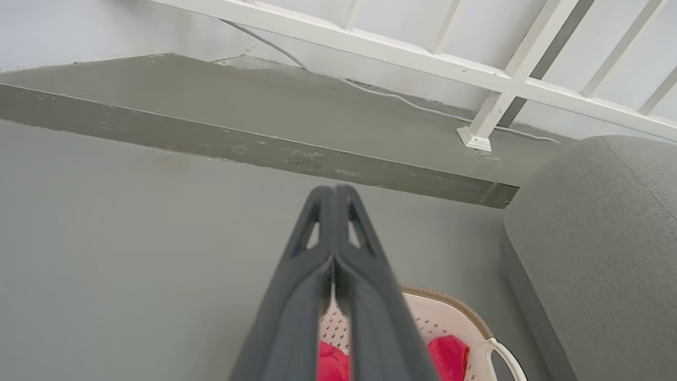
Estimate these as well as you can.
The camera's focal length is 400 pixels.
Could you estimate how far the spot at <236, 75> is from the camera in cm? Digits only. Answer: 86.7
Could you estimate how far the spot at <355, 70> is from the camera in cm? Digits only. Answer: 102.7
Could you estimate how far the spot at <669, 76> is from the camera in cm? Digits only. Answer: 93.5
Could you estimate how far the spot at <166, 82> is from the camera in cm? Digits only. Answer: 76.1
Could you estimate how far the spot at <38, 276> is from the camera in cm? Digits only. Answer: 48.8
